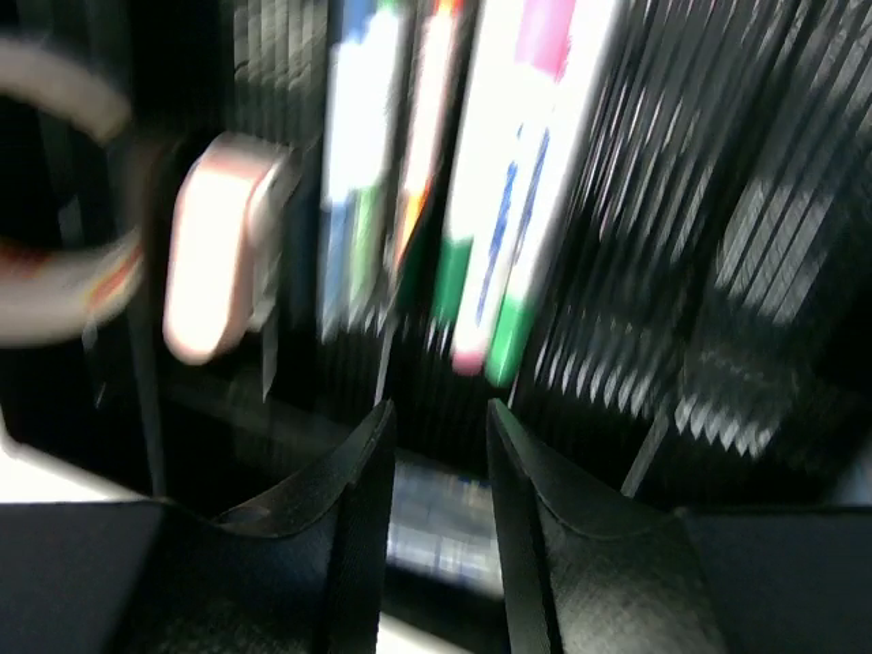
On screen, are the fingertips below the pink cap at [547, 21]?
Yes.
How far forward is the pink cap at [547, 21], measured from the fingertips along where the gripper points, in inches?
In the pointing direction, the distance still to close between the jaws and the pink cap at [547, 21] is 3.1 in.
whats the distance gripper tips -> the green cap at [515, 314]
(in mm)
From the end effector fingertips to the green cap at [515, 314] it is 48 mm.
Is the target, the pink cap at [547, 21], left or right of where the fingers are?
For alignment with the pink cap at [547, 21], the direction of travel is right.
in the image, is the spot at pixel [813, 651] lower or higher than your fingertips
In the image, the spot at pixel [813, 651] appears lower than the fingertips.
